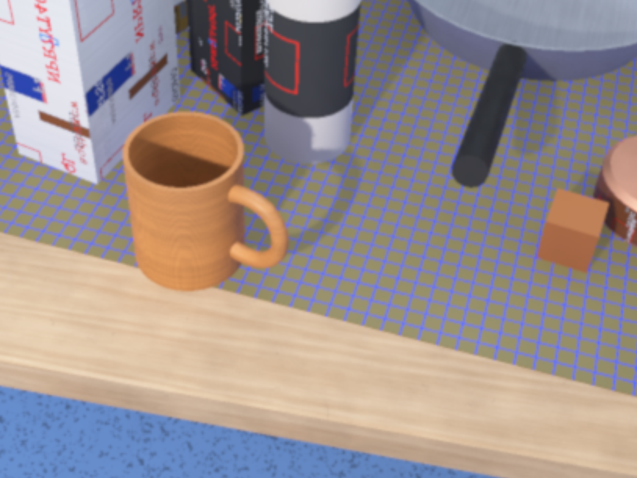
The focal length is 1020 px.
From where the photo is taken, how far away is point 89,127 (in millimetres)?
638

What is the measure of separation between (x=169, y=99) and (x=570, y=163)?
11.18 inches

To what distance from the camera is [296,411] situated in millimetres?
559

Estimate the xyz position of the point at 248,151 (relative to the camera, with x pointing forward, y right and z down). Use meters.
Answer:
(0.702, -0.049, -0.060)

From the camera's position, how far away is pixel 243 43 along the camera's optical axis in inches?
26.86

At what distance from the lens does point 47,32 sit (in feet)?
1.953

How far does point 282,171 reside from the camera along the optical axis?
2.260ft

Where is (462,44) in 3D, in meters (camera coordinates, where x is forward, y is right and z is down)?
(0.759, 0.107, -0.144)

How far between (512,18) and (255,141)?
0.830 ft

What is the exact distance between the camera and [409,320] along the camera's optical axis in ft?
1.981

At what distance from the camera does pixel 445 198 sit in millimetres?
677

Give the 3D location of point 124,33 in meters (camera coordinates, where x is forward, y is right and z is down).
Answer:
(0.636, -0.122, -0.129)

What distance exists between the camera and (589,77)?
0.774 metres

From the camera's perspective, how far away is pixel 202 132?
60.6 centimetres
